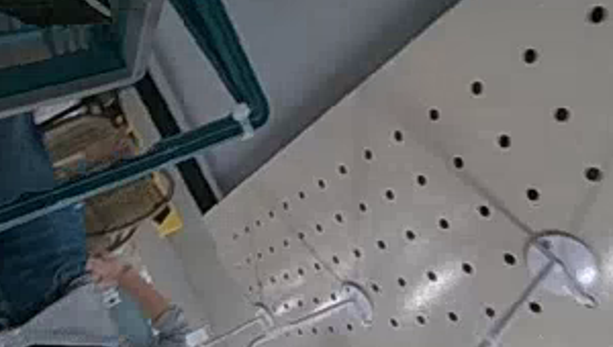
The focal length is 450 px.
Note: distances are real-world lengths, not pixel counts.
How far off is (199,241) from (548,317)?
238.0 cm

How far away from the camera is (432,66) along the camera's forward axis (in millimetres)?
227

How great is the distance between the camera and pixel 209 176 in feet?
1.77

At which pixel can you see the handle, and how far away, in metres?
(215,45), 0.245 metres

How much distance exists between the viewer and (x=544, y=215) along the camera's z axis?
0.20 metres

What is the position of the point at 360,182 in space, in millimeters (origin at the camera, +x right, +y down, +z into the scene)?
(36, 6, 296)

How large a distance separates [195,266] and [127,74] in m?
2.44

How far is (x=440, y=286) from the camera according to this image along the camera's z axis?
27.2 centimetres

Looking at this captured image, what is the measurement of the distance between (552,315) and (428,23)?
0.567 ft

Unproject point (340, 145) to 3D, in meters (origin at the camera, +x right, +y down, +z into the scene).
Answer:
(0.023, -0.018, 0.300)

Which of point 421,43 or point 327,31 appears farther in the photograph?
point 327,31

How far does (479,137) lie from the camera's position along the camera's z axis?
219 mm

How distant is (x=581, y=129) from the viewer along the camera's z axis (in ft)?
0.60

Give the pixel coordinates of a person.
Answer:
(115, 321)

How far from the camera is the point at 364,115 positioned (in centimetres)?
27.5

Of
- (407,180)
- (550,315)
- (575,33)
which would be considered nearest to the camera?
(575,33)

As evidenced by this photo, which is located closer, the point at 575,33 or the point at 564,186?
the point at 575,33

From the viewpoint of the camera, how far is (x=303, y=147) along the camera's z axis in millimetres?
332

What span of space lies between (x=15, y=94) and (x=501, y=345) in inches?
14.34
